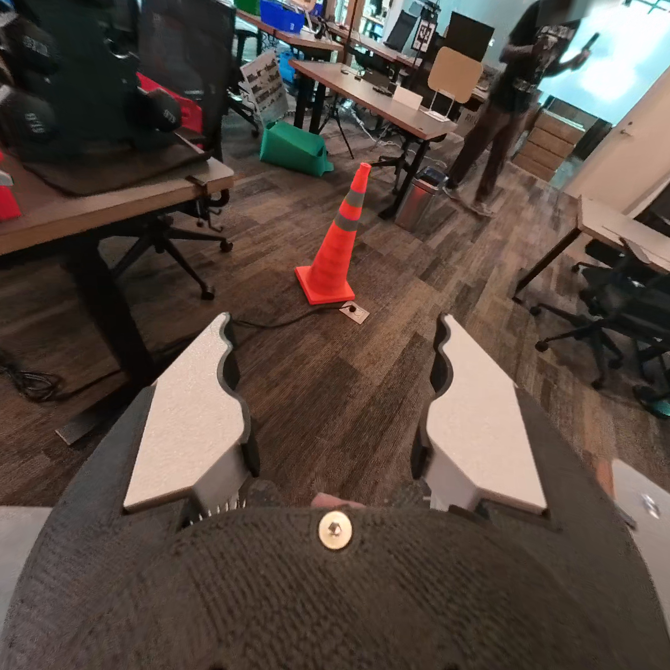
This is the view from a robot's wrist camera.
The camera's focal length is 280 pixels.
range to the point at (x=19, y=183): 1.7 ft
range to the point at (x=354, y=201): 4.2 ft
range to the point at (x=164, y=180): 2.1 ft
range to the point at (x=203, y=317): 4.4 ft
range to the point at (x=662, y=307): 5.0 ft
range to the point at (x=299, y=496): 3.3 ft
